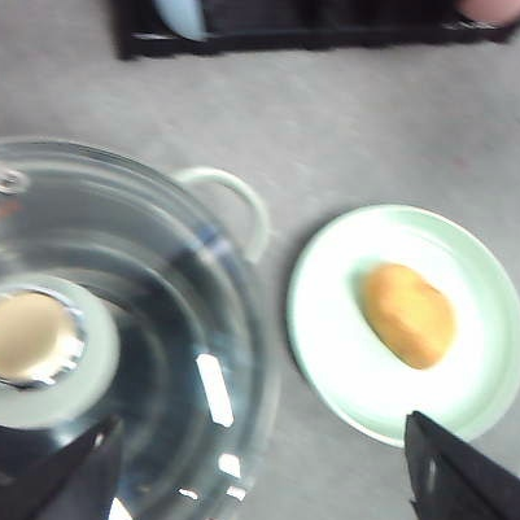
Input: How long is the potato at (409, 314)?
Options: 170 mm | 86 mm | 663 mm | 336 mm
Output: 86 mm
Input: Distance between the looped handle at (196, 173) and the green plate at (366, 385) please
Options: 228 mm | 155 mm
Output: 228 mm
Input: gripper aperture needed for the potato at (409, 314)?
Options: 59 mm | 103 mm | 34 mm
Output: 59 mm
